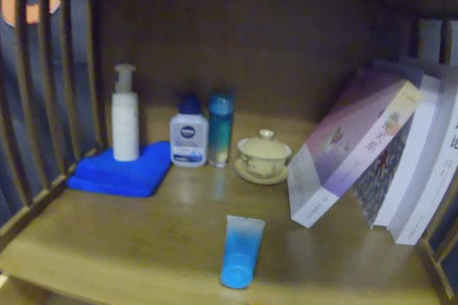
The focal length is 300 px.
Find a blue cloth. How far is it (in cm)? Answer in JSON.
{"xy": [102, 175], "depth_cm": 41.9}
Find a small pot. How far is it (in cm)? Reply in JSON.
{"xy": [265, 152], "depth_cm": 41.1}
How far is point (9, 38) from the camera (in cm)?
68.8
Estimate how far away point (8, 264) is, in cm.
28.3
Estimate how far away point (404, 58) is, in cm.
32.1
